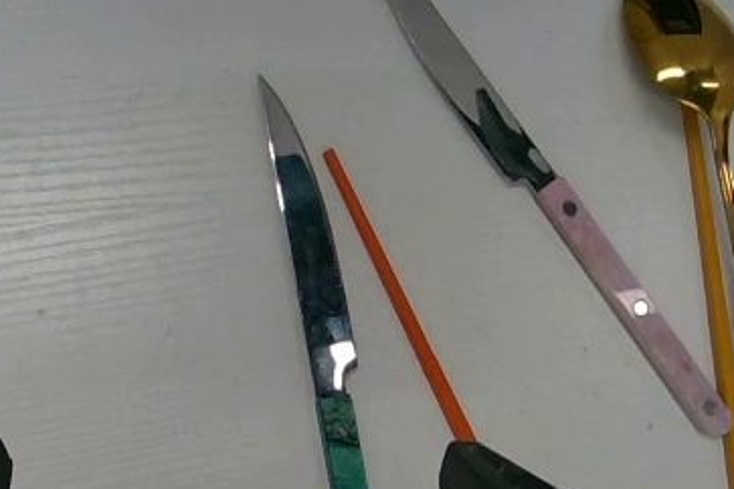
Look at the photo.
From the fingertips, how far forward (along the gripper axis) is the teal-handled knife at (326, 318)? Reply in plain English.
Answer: About 0.113 meters.
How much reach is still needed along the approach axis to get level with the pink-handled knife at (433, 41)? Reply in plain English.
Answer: Approximately 0.204 meters.
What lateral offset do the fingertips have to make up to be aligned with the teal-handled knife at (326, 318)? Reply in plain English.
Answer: My estimate is 0.031 meters right.
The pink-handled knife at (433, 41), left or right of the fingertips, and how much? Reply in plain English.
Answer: Roughly 0.073 meters right for the pink-handled knife at (433, 41).
